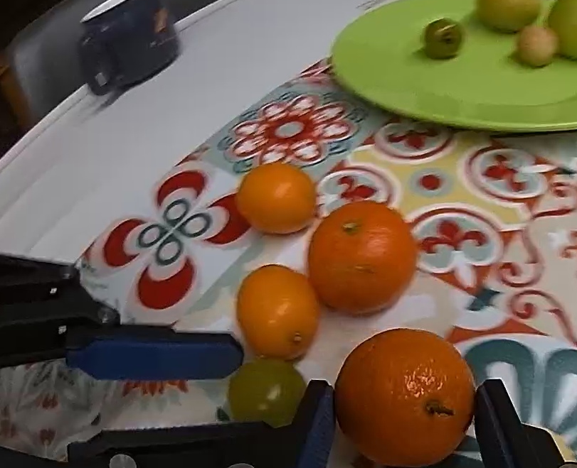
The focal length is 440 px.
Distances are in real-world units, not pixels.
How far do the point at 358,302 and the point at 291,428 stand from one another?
0.063 m

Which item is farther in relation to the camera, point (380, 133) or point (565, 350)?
point (380, 133)

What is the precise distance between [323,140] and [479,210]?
101mm

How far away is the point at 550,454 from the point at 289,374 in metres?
0.080

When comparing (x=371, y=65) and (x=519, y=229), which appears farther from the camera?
(x=371, y=65)

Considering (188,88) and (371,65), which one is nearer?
(371,65)

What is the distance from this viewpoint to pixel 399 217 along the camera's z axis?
15.2 centimetres

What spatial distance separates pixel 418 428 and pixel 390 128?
177 mm

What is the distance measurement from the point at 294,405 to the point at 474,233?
0.105 meters

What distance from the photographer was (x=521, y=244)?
162mm

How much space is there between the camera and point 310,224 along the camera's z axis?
8.00 inches

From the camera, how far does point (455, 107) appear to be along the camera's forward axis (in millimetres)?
213

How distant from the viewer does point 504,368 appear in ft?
0.433

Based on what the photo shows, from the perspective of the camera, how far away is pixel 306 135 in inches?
9.98

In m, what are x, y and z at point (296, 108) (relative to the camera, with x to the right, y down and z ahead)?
(0.002, -0.081, 0.279)

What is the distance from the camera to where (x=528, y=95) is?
0.221m

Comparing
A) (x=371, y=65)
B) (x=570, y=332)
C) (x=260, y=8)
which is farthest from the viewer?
(x=260, y=8)

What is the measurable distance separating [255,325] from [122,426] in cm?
8.1

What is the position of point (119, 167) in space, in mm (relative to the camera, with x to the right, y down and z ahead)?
(-125, -49, 302)

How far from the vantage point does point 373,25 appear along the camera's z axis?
0.997 feet

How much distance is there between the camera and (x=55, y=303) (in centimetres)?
13.0

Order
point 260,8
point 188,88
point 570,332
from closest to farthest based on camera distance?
point 570,332 < point 188,88 < point 260,8

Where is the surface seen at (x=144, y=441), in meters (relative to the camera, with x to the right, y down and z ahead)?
(-0.040, 0.050, 0.099)
